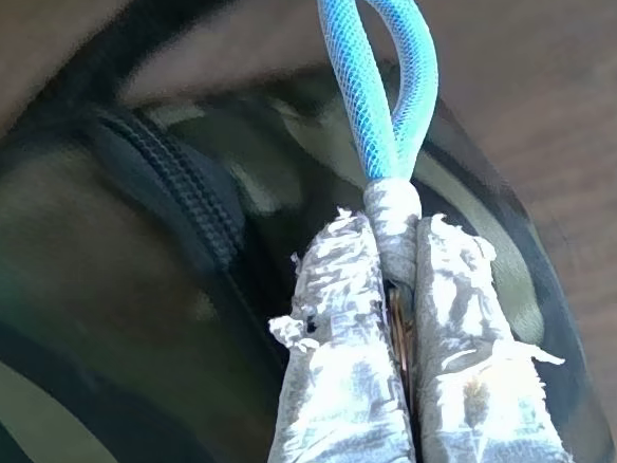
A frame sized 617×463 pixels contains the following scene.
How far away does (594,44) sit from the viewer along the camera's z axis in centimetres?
23.3

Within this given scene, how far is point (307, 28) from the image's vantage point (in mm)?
282

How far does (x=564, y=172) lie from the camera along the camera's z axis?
248 mm

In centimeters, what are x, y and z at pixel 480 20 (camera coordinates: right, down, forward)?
(6.2, -7.5, 24.9)

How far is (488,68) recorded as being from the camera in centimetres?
25.1

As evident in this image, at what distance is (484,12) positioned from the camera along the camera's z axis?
248mm

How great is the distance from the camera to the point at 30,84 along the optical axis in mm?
376

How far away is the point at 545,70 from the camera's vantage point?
243 mm

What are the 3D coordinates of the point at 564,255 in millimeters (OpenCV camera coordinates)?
(98, 9, 256)

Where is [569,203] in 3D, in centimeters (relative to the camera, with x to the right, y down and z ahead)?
(9.7, -1.0, 25.0)

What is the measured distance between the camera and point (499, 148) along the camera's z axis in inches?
10.06

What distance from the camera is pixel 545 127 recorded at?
0.811 feet
